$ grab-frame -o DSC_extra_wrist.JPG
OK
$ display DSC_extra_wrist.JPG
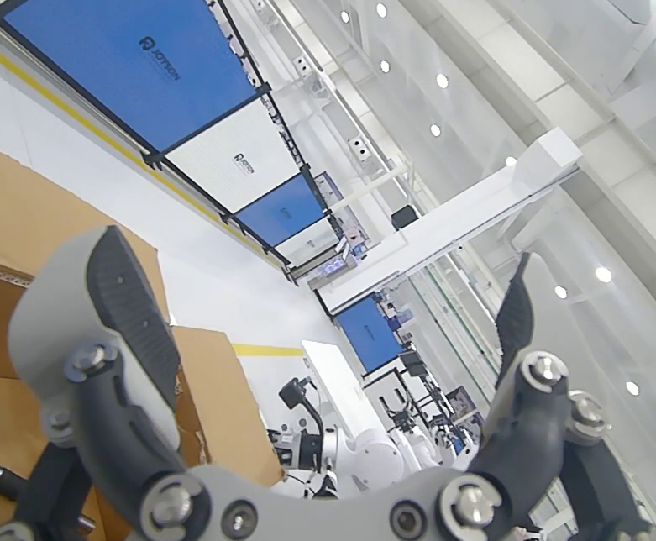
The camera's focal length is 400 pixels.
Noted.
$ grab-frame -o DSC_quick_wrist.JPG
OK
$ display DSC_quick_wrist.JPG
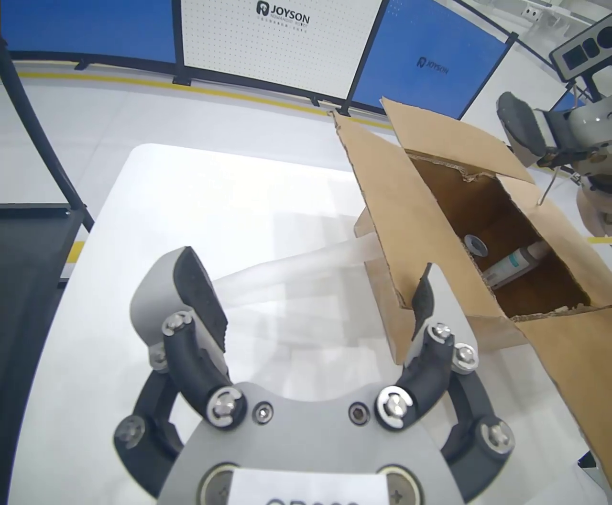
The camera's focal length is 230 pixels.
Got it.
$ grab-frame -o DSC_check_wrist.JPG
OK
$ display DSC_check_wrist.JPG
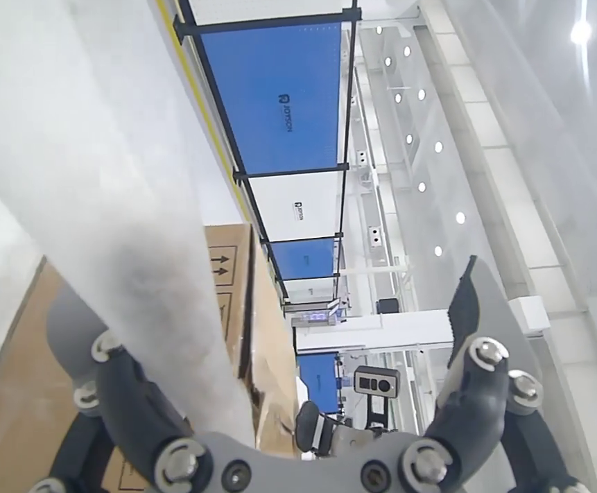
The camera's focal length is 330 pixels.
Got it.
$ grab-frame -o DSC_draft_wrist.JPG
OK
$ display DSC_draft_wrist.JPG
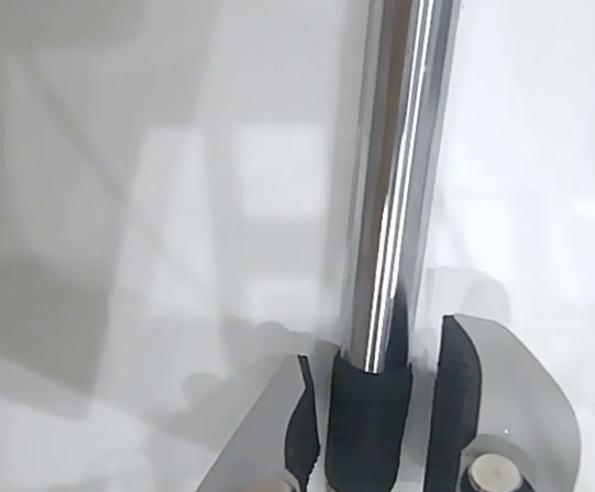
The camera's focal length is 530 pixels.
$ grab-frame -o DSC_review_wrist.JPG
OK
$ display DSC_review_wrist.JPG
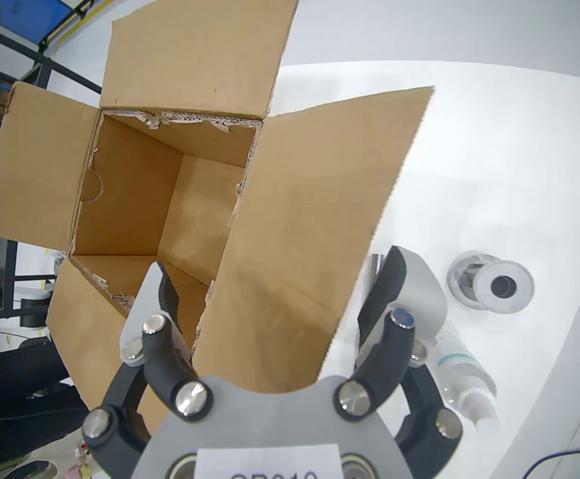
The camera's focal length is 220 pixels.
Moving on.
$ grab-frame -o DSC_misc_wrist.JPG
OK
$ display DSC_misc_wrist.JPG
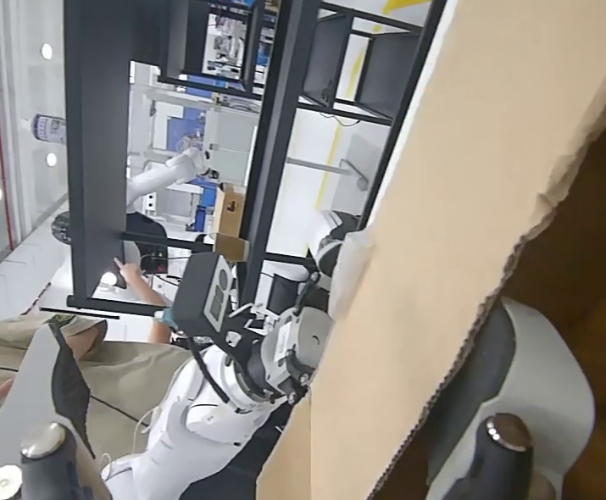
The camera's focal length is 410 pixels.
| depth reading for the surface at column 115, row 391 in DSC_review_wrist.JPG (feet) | 0.2 |
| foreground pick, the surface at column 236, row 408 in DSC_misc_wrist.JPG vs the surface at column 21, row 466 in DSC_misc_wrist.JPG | surface at column 21, row 466 in DSC_misc_wrist.JPG |
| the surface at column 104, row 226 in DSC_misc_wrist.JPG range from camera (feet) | 2.6 |
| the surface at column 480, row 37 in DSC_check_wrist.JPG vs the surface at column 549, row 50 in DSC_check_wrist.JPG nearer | surface at column 549, row 50 in DSC_check_wrist.JPG |
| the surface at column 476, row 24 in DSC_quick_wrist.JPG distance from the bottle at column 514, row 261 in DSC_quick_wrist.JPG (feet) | 8.9 |
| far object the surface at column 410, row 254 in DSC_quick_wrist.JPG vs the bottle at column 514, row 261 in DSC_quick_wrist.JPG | bottle at column 514, row 261 in DSC_quick_wrist.JPG |
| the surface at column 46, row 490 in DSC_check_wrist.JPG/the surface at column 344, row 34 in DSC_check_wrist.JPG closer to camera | surface at column 46, row 490 in DSC_check_wrist.JPG |
